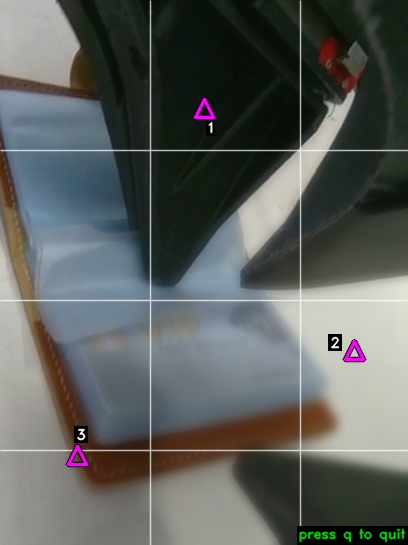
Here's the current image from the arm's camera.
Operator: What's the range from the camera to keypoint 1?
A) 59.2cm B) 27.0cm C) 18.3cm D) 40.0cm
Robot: C
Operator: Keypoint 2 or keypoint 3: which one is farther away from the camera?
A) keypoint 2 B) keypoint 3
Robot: A
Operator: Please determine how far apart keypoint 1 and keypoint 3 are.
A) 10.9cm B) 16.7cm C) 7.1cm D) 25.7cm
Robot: A
